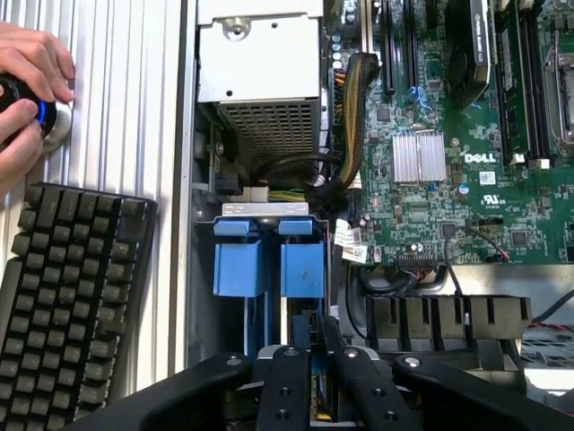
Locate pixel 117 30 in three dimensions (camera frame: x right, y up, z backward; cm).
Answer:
(-18.6, 20.9, -38.5)

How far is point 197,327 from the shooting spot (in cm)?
18.1

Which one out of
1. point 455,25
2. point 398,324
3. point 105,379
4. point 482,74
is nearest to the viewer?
point 398,324

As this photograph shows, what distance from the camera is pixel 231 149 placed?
0.22m

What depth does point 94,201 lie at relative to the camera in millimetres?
326

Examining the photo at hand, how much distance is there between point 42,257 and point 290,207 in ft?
0.90

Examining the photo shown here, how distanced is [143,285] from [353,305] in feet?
0.67

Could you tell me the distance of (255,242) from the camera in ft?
0.61

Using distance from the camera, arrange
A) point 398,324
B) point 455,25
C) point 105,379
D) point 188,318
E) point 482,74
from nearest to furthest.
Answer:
point 188,318
point 398,324
point 482,74
point 455,25
point 105,379

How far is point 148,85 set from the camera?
0.37m

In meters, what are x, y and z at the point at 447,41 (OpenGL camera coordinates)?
(0.142, 0.156, -0.308)

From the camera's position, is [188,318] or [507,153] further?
[507,153]

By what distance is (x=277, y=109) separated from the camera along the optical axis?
189 mm

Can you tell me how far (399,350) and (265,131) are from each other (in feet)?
0.54

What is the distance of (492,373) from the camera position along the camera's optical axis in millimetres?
213

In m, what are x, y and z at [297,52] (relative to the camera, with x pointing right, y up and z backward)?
(0.005, 0.086, -0.181)

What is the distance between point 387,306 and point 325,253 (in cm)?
8.1

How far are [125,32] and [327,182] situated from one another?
0.996ft

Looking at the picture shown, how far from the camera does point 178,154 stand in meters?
0.17

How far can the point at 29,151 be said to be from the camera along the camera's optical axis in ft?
1.05

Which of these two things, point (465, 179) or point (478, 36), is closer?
point (478, 36)

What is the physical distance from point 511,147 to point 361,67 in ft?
0.52
